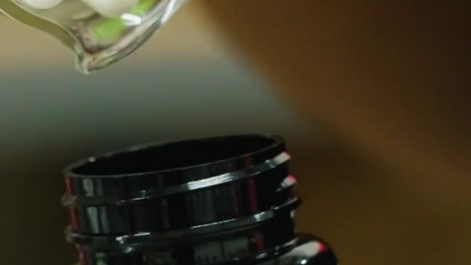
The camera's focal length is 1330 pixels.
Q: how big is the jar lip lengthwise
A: about 38 millimeters
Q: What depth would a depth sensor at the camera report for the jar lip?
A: about 235 millimeters
